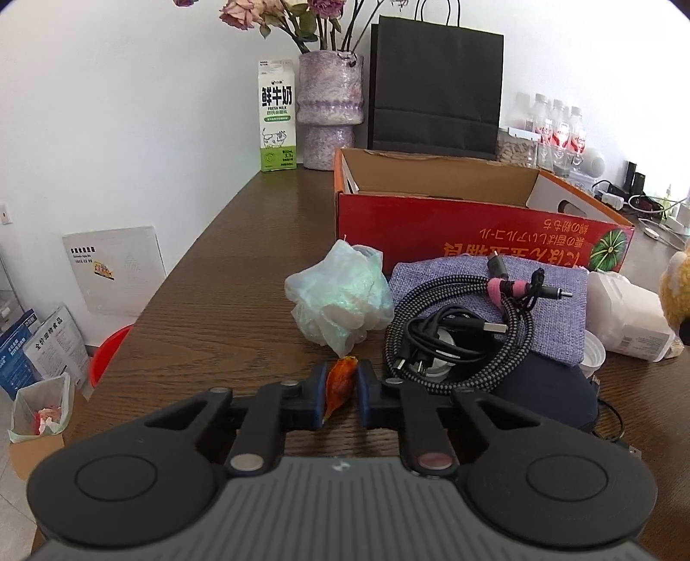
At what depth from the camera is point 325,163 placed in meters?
0.597

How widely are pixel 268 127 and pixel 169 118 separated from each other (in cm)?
29.9

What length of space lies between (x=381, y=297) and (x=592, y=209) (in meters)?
0.341

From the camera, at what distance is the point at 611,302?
17.8 cm

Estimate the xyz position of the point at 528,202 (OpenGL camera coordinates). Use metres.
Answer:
(0.306, 0.141, -0.453)

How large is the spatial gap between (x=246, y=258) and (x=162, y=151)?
0.601 metres

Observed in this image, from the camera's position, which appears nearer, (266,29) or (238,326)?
(238,326)

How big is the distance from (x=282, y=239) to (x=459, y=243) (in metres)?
0.182

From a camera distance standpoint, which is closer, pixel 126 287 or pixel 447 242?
pixel 447 242

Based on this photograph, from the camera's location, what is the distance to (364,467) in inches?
2.27

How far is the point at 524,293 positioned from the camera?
0.524 ft

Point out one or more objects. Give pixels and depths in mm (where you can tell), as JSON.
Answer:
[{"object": "orange wrapper", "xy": [340, 384], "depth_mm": 138}, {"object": "purple pouch", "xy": [556, 302]}, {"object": "table", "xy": [207, 276], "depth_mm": 273}]

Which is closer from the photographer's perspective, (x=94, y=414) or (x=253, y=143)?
(x=94, y=414)

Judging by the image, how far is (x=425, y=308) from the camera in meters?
0.191

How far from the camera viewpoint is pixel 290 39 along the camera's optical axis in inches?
21.17

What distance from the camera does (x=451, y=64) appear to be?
48.3 centimetres

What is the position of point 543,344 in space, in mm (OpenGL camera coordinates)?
(112, -31, -152)

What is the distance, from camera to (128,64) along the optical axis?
525 millimetres
